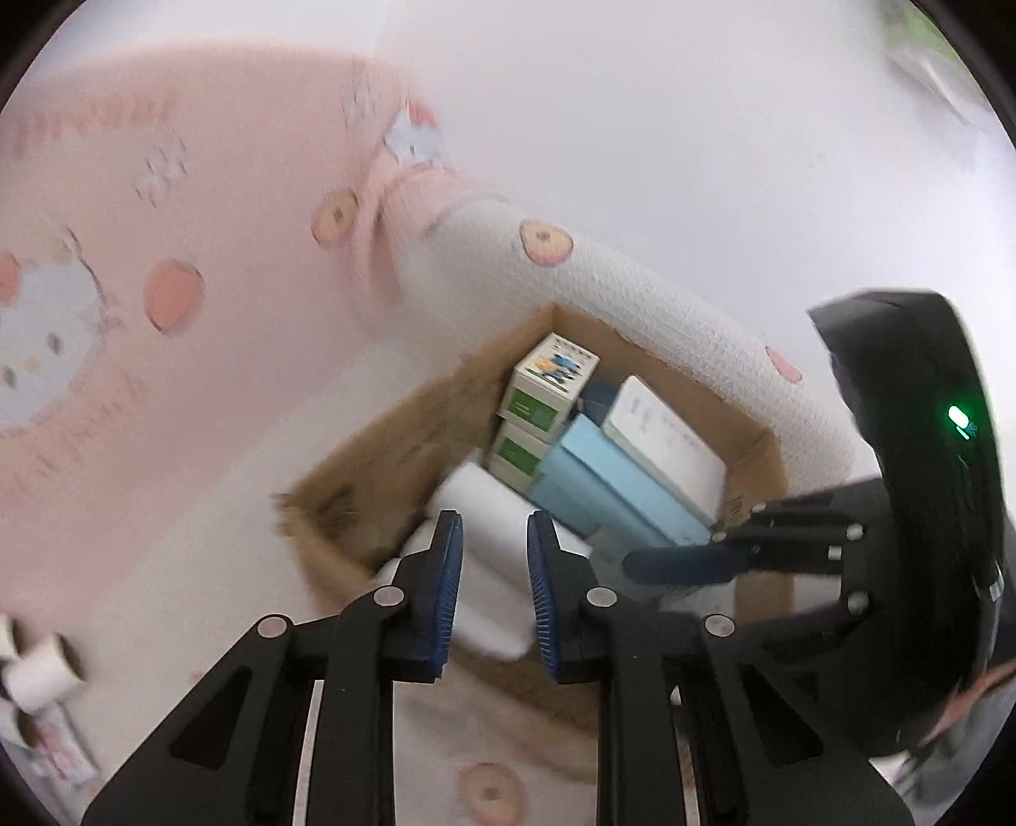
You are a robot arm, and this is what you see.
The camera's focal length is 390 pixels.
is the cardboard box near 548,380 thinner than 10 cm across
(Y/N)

Y.

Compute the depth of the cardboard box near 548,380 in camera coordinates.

About 11.3 in from the camera.

